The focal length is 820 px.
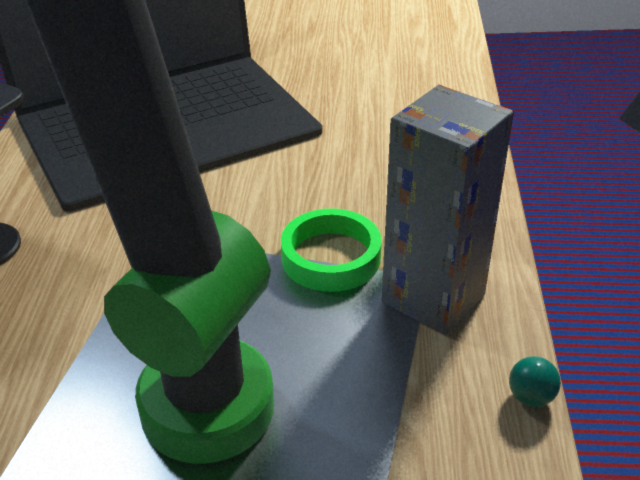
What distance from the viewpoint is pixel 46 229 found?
2.750 feet

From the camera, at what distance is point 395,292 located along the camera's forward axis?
72.8 centimetres

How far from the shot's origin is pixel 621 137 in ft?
8.843

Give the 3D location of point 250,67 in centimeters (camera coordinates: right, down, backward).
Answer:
(-9.2, -22.8, -108.0)

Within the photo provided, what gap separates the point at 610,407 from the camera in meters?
1.834

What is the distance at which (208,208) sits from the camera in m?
0.535

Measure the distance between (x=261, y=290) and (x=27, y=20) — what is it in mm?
546

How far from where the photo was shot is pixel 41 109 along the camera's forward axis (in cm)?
100.0

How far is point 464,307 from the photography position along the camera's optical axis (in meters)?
0.723

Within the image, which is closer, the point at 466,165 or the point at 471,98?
the point at 466,165

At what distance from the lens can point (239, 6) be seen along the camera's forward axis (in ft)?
3.485

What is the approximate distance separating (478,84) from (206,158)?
38.0cm

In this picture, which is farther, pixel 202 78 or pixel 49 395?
pixel 202 78

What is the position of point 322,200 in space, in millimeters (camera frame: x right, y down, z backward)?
(3, -42, -871)

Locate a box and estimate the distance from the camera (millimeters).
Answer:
[442, 204], 636 millimeters

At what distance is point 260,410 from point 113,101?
0.267 meters

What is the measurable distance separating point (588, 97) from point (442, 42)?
1.924 m

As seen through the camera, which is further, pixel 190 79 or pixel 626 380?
pixel 626 380
